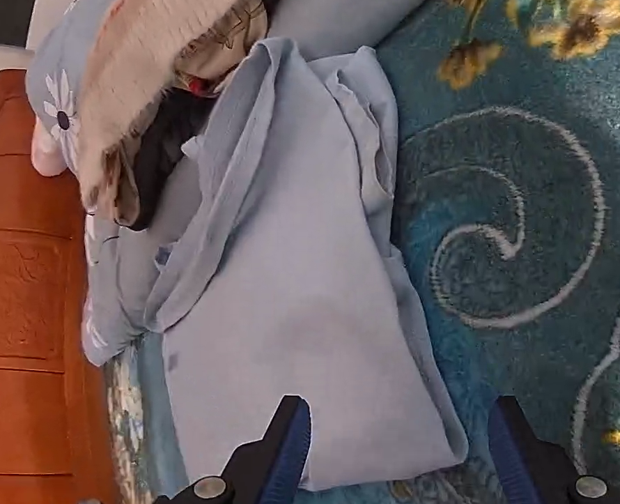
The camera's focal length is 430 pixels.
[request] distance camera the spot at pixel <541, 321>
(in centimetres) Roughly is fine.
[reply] From where the picture was taken, the spot at pixel <541, 321> is about 12 centimetres away.
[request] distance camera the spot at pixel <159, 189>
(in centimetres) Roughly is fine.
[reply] From where the picture was taken, the spot at pixel <159, 189> is about 40 centimetres away.
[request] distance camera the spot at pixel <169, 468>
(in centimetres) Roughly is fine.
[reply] From where the picture was taken, the spot at pixel <169, 468> is about 50 centimetres away.
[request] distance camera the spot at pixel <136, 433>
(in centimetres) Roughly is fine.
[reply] From where the picture was taken, the spot at pixel <136, 433> is about 70 centimetres away.
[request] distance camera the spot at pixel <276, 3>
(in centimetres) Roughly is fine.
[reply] From where the picture was taken, the spot at pixel <276, 3> is about 24 centimetres away.
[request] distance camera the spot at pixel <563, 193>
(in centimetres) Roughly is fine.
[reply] From where the picture was taken, the spot at pixel <563, 193> is about 12 centimetres away.
